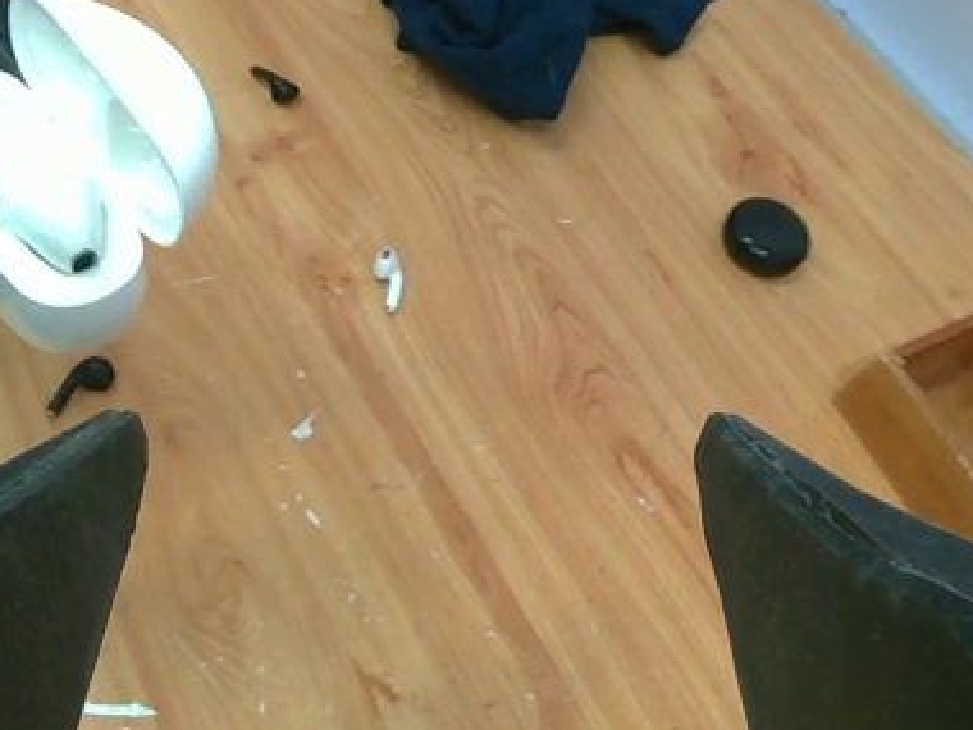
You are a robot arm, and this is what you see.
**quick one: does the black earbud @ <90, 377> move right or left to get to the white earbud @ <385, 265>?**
right

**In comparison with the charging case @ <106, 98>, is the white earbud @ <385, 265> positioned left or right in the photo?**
right

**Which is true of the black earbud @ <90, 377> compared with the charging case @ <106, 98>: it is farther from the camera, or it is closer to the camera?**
farther

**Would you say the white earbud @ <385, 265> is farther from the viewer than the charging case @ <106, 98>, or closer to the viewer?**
farther

